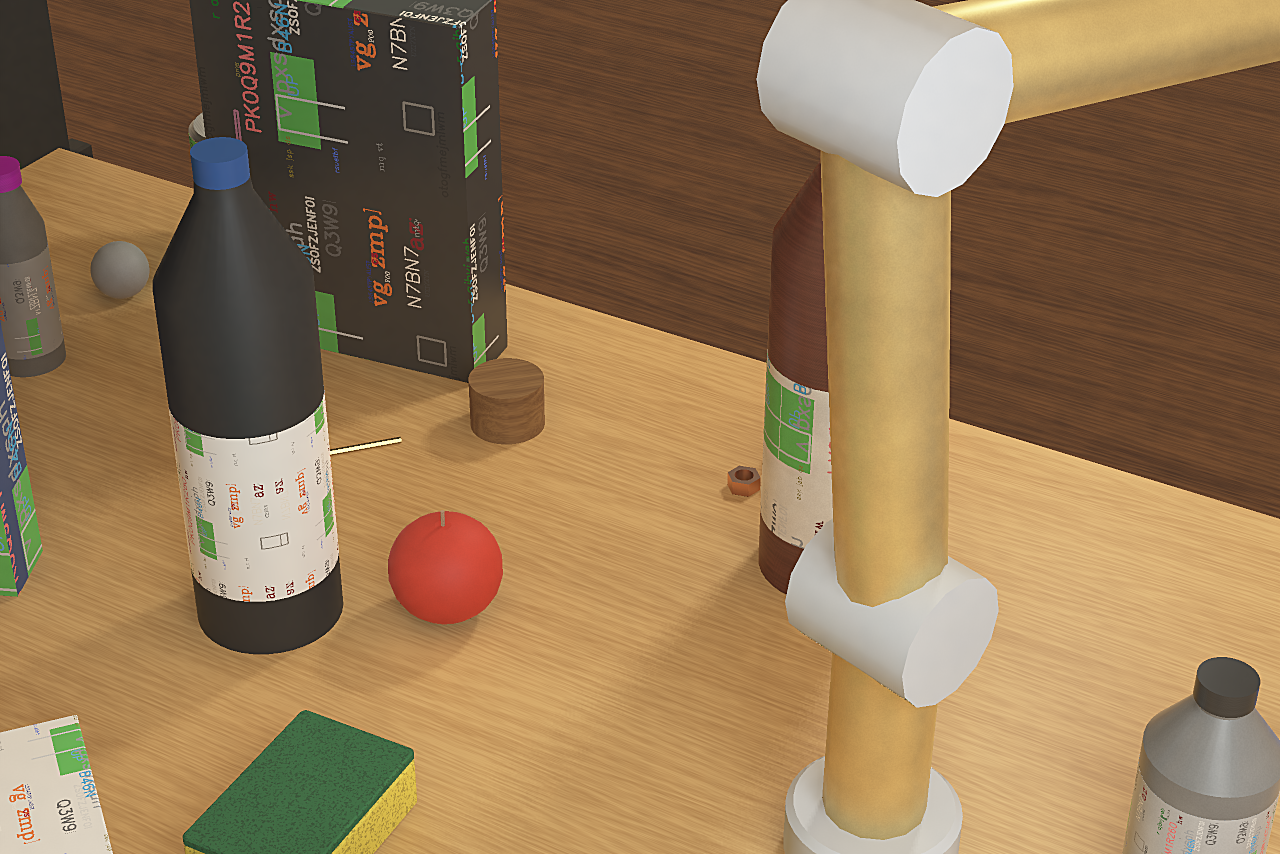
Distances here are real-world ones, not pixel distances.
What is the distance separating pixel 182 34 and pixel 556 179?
936 millimetres

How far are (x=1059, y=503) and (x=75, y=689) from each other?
63.0 centimetres

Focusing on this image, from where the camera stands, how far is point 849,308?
94.7 centimetres

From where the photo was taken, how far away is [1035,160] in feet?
12.44

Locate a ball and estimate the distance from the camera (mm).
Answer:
[119,270], 1620 mm

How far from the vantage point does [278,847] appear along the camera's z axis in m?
1.12

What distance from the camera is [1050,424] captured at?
3121 millimetres

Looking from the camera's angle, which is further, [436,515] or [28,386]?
[28,386]

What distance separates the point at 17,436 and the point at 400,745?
332mm

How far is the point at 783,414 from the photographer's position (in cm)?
129.2

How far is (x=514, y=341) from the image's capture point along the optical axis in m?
1.60

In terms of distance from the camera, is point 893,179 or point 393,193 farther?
point 393,193

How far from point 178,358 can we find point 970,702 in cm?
49.0

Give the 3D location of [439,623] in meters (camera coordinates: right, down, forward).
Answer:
(-0.120, 0.118, 1.320)

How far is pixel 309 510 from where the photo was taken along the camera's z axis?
1.27 meters

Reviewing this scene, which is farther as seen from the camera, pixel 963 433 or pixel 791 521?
pixel 963 433

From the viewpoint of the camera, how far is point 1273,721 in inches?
49.78

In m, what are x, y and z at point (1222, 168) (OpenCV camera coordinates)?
(0.996, -0.442, 3.772)
